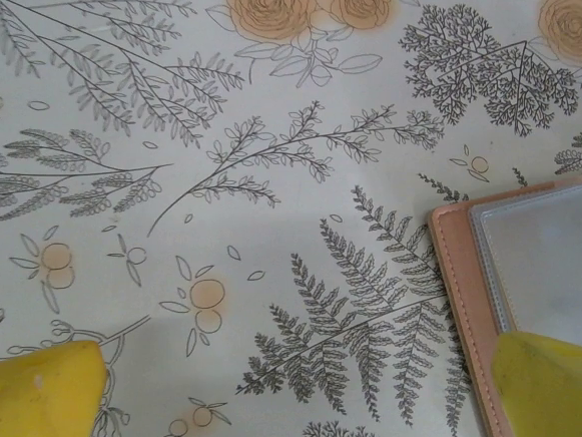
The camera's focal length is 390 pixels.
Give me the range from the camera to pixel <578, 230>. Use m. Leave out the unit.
0.166
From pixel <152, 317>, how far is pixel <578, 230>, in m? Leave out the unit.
0.179
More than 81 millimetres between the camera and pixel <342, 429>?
Yes.
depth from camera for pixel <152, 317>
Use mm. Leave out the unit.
145
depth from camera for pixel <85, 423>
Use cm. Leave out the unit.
8.8
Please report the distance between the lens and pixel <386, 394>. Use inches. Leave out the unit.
5.8
